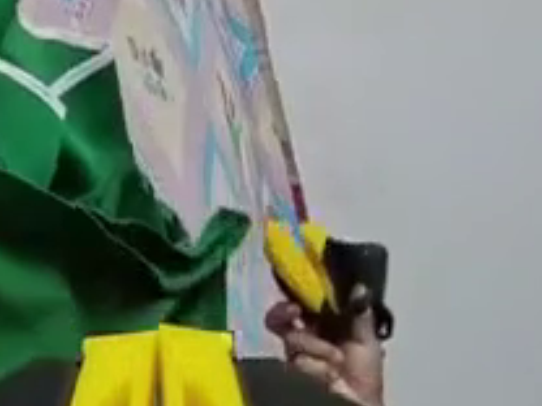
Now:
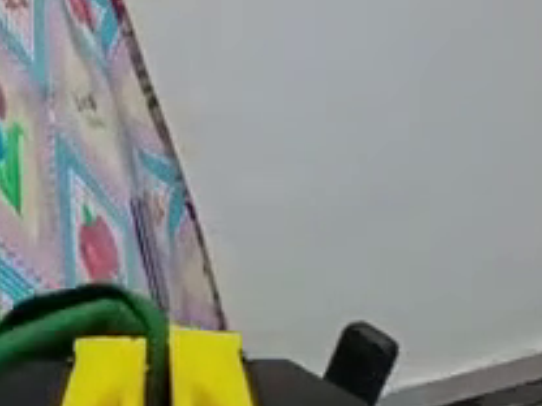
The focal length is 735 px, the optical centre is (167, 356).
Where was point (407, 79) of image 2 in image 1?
out of view
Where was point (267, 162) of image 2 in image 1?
[424, 389]
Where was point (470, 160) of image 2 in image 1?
out of view
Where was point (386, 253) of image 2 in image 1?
out of view
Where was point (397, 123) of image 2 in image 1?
out of view
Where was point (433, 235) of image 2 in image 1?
out of view
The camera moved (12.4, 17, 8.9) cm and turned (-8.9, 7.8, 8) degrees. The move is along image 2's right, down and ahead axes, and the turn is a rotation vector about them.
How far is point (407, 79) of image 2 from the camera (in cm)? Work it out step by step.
In image 1: out of view, so can't triangulate
Estimated depth ≈ 139.3 cm
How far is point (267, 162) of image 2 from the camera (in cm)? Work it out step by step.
In image 1: (424, 389)
Lens distortion: too large to triangulate
Estimated depth ≈ 150.0 cm
